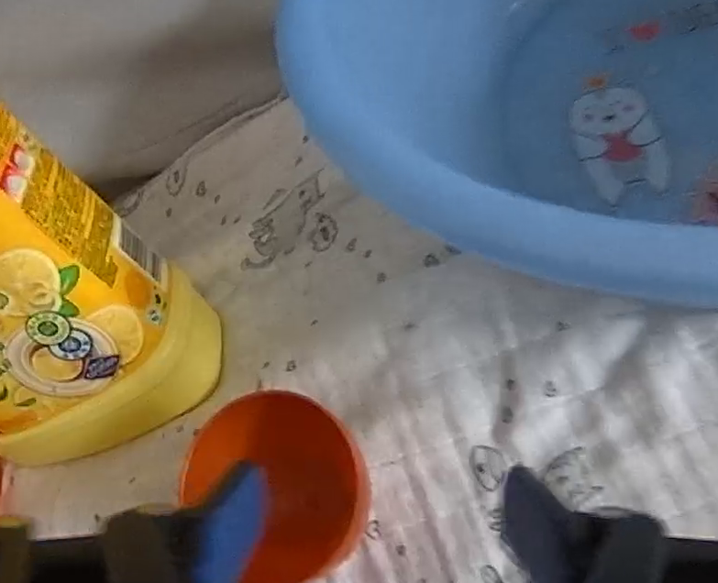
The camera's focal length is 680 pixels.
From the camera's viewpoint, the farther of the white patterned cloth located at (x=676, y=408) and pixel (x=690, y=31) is pixel (x=690, y=31).
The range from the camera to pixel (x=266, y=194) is 0.319 metres.
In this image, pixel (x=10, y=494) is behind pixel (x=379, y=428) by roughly 0.084 metres.
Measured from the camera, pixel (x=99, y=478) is 0.293 metres away.
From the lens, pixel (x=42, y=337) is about 0.238 metres away.
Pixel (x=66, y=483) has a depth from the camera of 0.302 metres.
